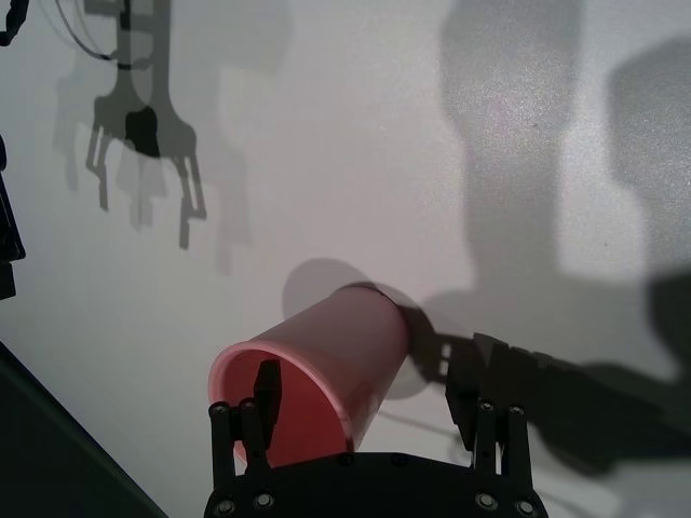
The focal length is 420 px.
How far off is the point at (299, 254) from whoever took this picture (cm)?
23.8 centimetres.

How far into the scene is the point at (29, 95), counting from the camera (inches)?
12.5 inches.

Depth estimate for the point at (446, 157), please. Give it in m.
0.184 metres.

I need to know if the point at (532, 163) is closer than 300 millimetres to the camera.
Yep.

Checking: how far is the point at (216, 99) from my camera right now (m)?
0.235 metres.

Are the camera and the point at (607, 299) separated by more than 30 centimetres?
Nope.

